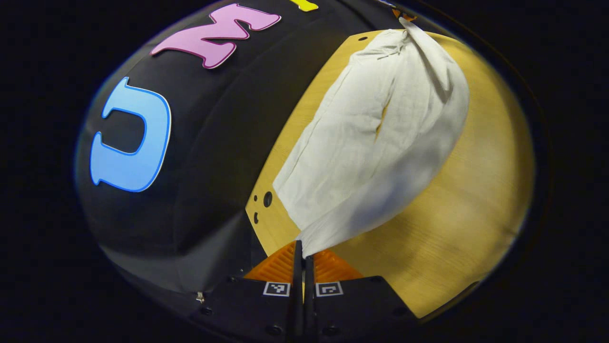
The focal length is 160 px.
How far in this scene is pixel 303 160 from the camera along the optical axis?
382 mm

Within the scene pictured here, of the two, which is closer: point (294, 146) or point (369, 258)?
point (369, 258)

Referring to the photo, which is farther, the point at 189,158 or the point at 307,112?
the point at 307,112

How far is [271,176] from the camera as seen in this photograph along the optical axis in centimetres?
49.8

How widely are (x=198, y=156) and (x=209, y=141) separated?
0.06 m

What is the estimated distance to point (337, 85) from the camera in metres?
0.37

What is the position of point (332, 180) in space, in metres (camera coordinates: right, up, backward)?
(0.055, -0.013, -0.296)

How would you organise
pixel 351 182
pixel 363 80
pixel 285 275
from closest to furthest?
pixel 285 275 → pixel 351 182 → pixel 363 80

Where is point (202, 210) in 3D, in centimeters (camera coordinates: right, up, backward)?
(-35.9, -14.5, -43.7)

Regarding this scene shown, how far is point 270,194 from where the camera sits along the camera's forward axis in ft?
1.53

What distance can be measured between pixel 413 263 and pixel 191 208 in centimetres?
58.9

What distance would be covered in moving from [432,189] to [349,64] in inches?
19.04

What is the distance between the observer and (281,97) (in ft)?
1.50

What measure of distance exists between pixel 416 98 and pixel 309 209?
337 millimetres

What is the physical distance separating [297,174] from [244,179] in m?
0.25

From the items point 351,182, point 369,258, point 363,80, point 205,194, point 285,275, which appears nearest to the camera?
point 285,275

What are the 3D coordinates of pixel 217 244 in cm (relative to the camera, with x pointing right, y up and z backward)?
(-36.0, -32.7, -48.9)

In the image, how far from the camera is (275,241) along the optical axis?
0.37 meters

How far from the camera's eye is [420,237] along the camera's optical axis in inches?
5.66

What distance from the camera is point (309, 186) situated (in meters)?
0.34

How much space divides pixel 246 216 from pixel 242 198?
0.374ft

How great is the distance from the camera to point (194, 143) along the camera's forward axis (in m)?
0.33

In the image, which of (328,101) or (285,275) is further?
(328,101)
